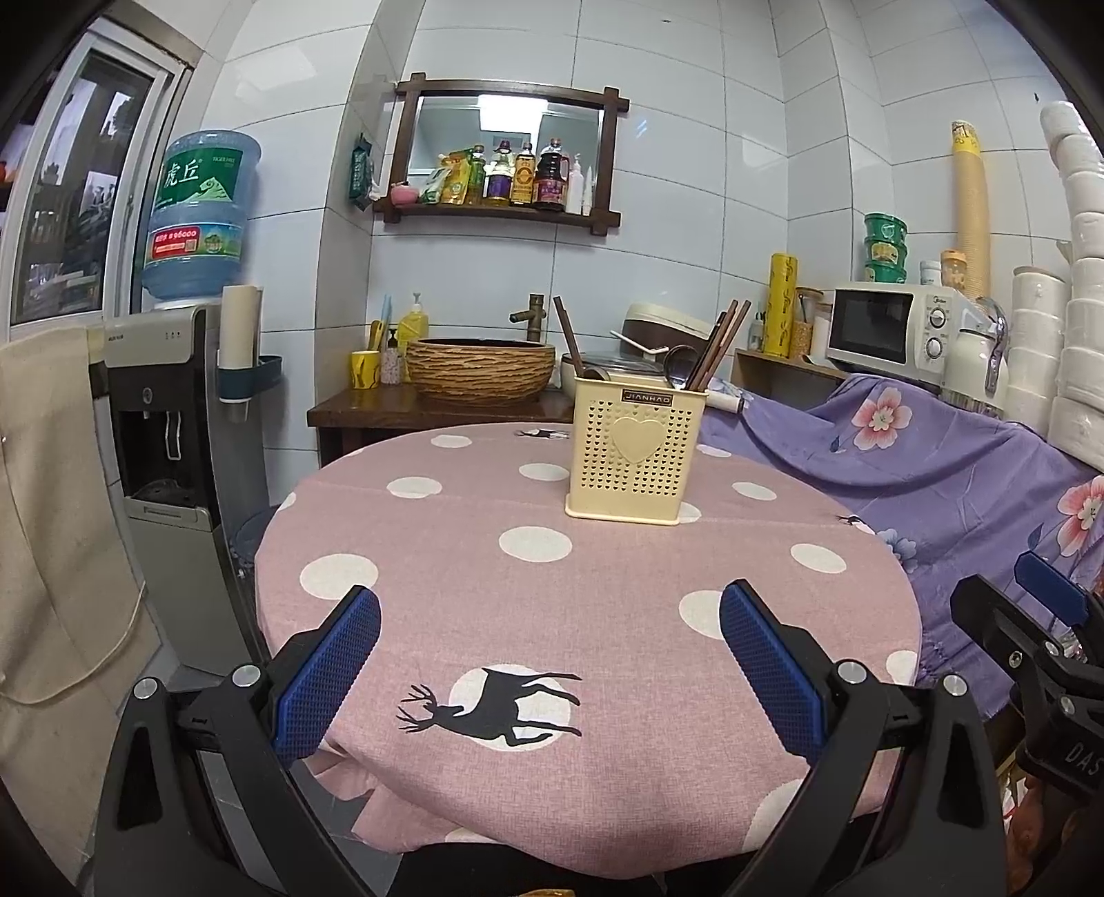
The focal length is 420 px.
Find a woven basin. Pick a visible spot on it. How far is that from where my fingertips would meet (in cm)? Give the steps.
Where the fingertips would meet: pixel (550, 574), depth ≈ 13.1 cm
Woven basin: pixel (479, 365), depth ≈ 90.1 cm
Ahead = object depth − fingertip depth = 90.1 − 13.1 = 77.0 cm
Right of the fingertips ≈ -15.8 cm
Down from the fingertips ≈ -25.1 cm
Straight-line distance = √(ahead² + right² + down²) = √(77.0² + (-15.8)² + (-25.1)²) = 82.5 cm
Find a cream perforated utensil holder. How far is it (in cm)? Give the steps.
Location: (635, 452)
Edges: (573, 444), (693, 454)
Apparent span = √((693 − 573)² + (454 − 444)²) = 120 px
Real span ≈ 13.1 cm
Depth = focal length × real span / apparent span = 420 × 13.1 / 120 = 45.9 cm
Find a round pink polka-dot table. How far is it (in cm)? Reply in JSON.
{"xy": [482, 608], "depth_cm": 30.8}
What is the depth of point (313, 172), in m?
0.709
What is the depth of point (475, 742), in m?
0.192
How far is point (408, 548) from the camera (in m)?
0.376
